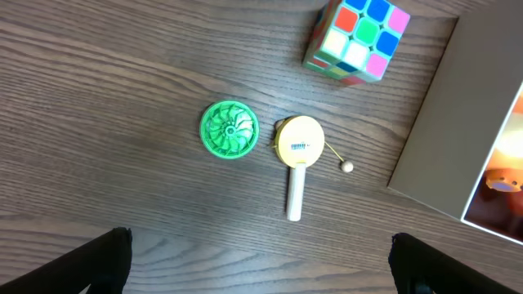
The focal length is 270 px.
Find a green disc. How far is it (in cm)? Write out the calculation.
Location: (230, 126)
Endpoints: (200, 129), (258, 129)
Size in the image = 258 - 200 = 58 px
Physical size ≈ 5.0 cm
Depth = focal length × physical size / size in the image = 270 × 5.0 / 58 = 23.3 cm
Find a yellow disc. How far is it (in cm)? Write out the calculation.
Location: (300, 137)
Endpoints: (297, 117), (302, 162)
Size in the image = √((302 - 297)² + (162 - 117)²) = 45 px
Physical size ≈ 4.3 cm
Depth = focal length × physical size / size in the image = 270 × 4.3 / 45 = 25.8 cm
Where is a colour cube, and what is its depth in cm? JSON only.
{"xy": [360, 27], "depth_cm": 20.2}
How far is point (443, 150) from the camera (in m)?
0.235
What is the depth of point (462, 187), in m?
0.206
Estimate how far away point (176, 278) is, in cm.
26.6
